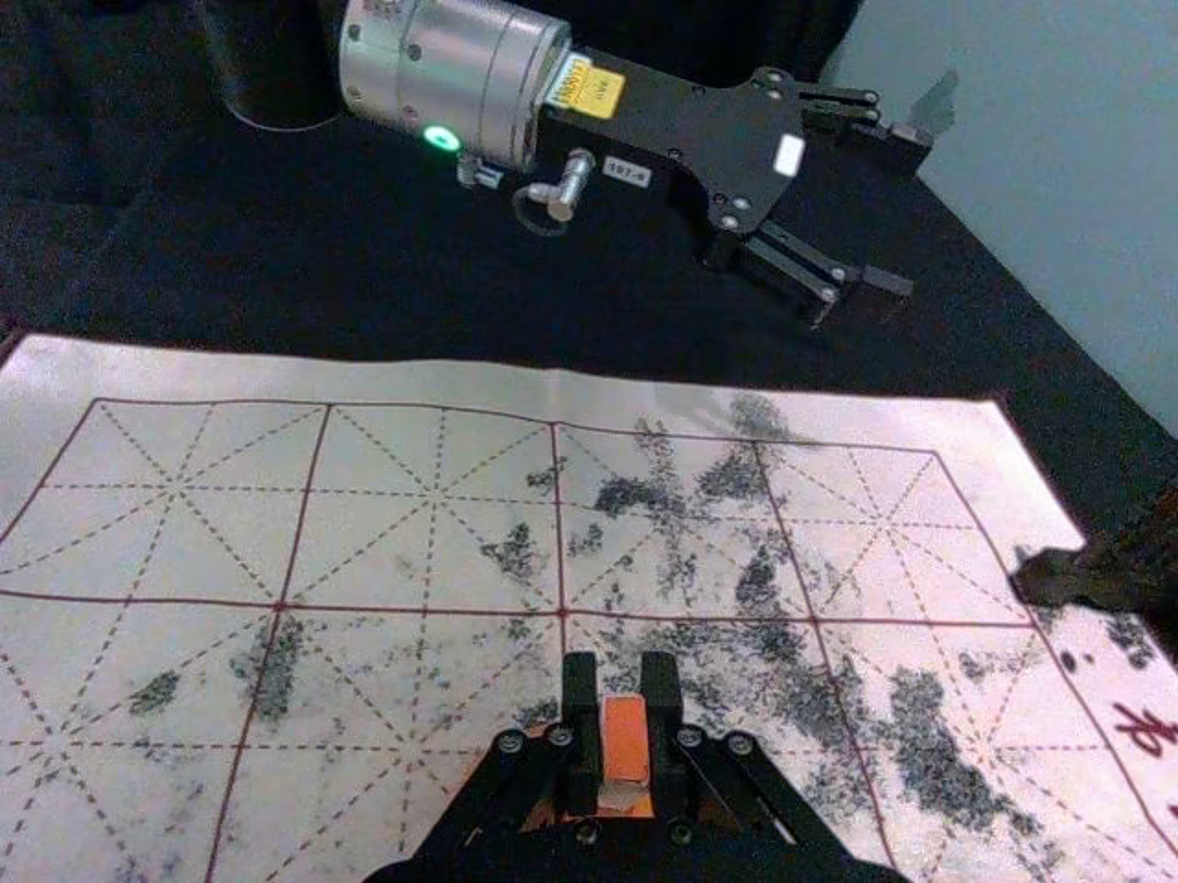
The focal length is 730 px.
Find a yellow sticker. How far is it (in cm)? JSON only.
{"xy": [599, 94], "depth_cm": 26.7}
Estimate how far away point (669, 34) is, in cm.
79.7
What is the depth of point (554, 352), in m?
0.374
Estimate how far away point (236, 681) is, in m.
0.228
